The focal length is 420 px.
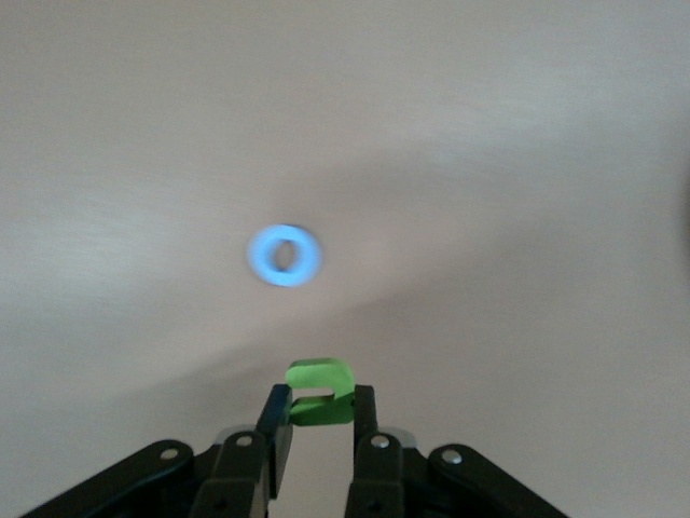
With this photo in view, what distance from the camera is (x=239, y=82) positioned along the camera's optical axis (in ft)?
0.714

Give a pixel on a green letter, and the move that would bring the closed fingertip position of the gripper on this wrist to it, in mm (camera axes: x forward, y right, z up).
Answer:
[340,381], offset (-10, 7, 19)

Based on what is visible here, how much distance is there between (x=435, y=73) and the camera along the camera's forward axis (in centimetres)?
22.8

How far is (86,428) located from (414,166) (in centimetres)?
23.2

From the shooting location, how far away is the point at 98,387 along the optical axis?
0.742ft

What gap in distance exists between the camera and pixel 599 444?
0.871 ft

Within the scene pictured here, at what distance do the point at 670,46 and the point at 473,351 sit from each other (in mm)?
211

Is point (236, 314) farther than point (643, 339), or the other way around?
point (643, 339)

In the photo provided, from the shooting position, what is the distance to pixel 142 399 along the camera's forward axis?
0.230 m

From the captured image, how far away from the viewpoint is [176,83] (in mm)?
214

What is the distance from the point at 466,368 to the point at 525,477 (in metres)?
0.085

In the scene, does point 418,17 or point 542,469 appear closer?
point 418,17

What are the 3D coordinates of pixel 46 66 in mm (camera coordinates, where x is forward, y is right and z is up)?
(207, -150, 98)

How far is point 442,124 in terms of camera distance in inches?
9.13

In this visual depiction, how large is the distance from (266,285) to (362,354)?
68mm

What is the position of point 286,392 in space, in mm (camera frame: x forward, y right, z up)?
(151, -23, -47)

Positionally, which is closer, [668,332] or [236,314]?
[236,314]

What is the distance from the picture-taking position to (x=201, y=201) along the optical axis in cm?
22.2
